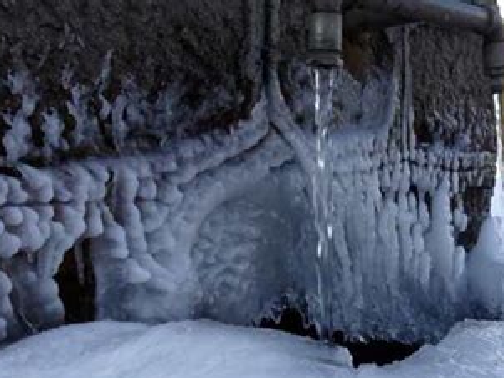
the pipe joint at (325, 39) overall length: 0.3 feet
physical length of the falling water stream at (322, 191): 1.4 feet
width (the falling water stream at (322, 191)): 0.1 feet
